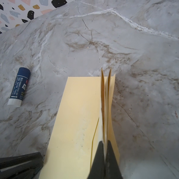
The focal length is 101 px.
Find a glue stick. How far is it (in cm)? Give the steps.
Pixel: (18, 87)
Endpoints: (13, 106), (26, 68)
Size in pixels = sqrt((26 - 13)**2 + (106 - 68)**2) = 40 px
Actual size ~ 9.8 cm
Depth = focal length * actual size / size in pixels = 101 * 9.8 / 40 = 24.7 cm
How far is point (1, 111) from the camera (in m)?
0.281
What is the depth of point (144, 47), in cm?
19.0
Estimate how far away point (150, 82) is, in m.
0.165
